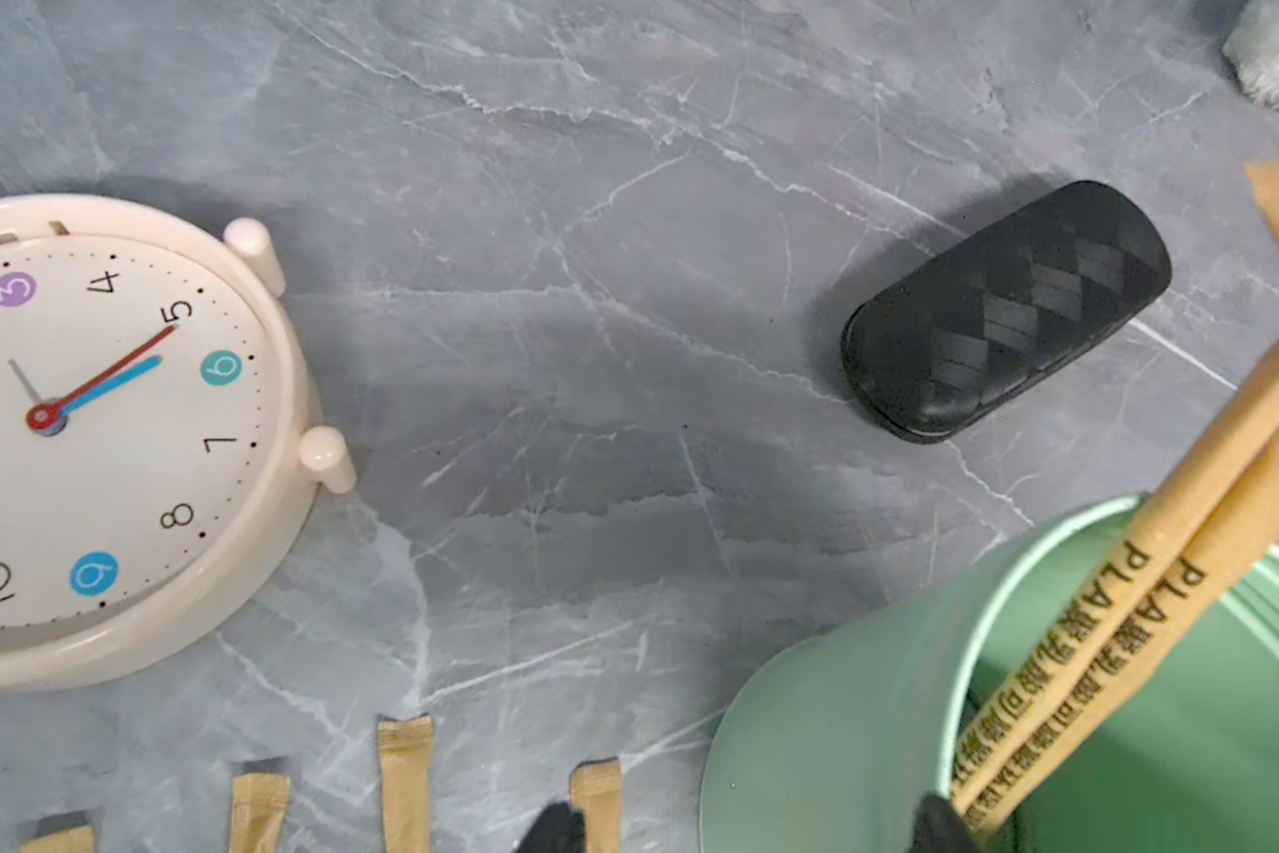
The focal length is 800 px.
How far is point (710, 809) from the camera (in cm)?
23.2
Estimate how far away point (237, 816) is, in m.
0.212
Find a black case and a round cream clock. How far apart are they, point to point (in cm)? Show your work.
Black case: at (1040, 285), depth ≈ 31.1 cm
Round cream clock: at (20, 459), depth ≈ 20.8 cm
Offset across the image ≈ 30.5 cm
Depth offset = 31.1 - 20.8 = 10.3 cm
Distance = √(offset across the image² + depth offset²) = √(30.5² + 10.3²) = 32.2 cm
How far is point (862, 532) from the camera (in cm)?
29.2
